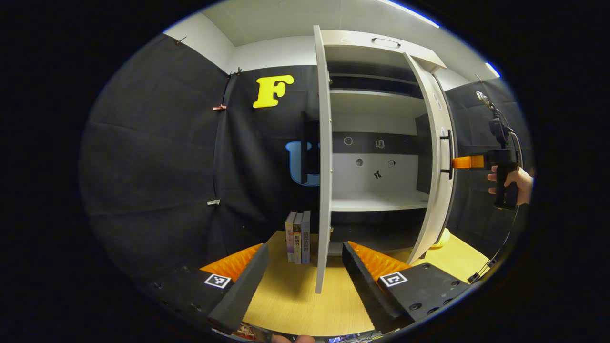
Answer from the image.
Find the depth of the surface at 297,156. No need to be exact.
37 in, roughly.
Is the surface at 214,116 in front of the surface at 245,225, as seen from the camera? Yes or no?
yes
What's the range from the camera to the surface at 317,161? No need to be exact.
Looks like 37 in.
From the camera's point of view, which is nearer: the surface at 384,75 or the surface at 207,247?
the surface at 384,75
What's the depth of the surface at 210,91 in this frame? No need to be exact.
It's about 28 in away.
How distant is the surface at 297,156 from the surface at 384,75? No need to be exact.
Somewhere around 29 in.
